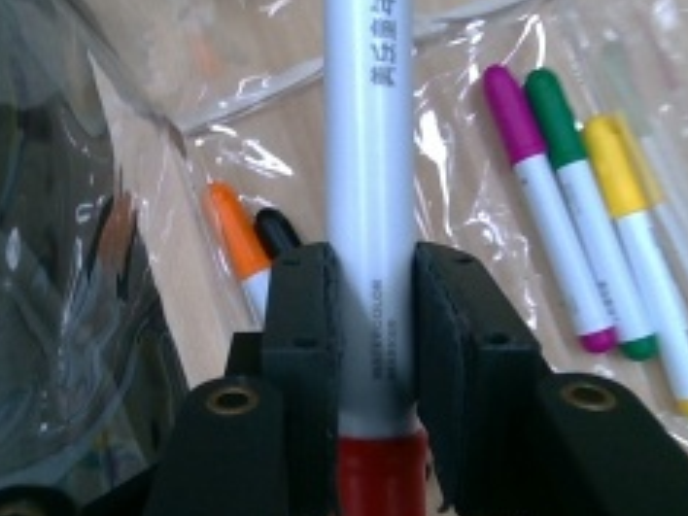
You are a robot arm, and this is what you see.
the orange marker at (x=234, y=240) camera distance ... 0.278 meters
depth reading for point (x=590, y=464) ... 0.063 meters
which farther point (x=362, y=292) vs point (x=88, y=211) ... point (x=88, y=211)
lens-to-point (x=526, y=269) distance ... 0.288 meters
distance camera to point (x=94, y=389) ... 0.320 meters
